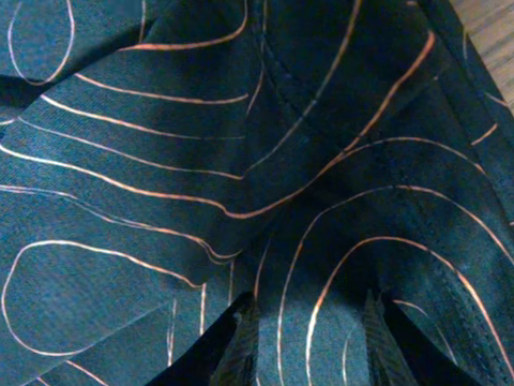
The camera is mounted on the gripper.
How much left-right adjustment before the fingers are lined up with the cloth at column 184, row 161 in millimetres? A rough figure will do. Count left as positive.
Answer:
31
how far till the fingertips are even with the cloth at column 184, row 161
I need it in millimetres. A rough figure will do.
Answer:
11
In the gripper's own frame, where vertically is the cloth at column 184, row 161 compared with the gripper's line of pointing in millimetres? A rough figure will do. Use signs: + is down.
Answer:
-42
